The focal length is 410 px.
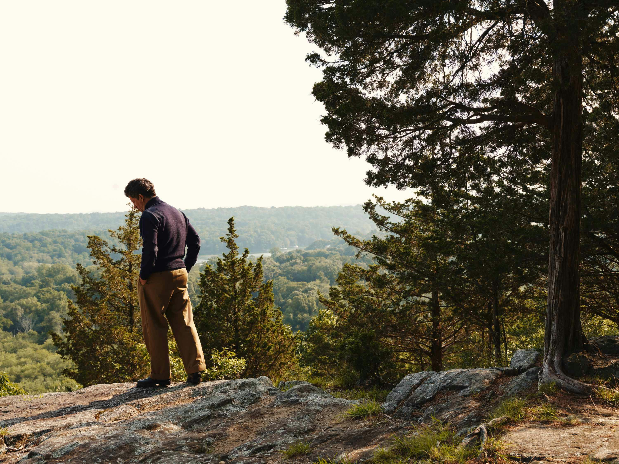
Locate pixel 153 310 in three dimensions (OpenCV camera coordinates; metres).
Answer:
(-1.64, 0.83, 4.28)

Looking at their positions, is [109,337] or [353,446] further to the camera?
[109,337]

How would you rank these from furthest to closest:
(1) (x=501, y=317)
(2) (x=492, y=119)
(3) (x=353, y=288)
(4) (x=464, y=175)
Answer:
(3) (x=353, y=288) → (1) (x=501, y=317) → (4) (x=464, y=175) → (2) (x=492, y=119)

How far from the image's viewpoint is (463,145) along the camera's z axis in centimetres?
531

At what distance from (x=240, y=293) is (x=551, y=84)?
13807mm

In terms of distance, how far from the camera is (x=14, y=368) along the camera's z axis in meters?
59.4

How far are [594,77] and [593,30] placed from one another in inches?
69.2

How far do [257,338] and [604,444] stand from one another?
1402 centimetres

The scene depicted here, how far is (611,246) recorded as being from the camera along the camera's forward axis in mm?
7773

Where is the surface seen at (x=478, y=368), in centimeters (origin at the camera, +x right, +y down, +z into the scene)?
(181, 146, 435)

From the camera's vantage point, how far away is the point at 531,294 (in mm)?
10250

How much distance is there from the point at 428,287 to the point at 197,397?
8.92 metres

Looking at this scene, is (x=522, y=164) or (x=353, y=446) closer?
(x=353, y=446)

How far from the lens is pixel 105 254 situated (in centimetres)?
1592

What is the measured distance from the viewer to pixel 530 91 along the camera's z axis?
5.21m

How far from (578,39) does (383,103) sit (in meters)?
2.03

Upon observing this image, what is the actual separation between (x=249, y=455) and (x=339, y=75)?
4125mm

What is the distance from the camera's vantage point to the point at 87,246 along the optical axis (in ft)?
50.8

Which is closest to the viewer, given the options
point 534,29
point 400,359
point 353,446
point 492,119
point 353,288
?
point 353,446

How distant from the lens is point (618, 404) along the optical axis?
10.1 feet

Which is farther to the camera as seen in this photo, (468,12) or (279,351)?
(279,351)

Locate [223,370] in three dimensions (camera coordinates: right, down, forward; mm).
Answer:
(-1640, 2641, 7777)

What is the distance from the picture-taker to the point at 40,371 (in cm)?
6038
